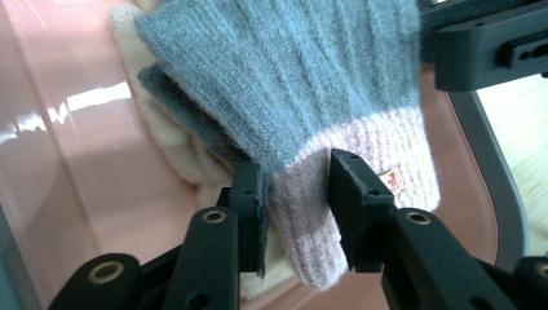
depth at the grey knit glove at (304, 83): 0.10 m
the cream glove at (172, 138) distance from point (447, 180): 0.16 m
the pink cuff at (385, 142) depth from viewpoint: 0.11 m
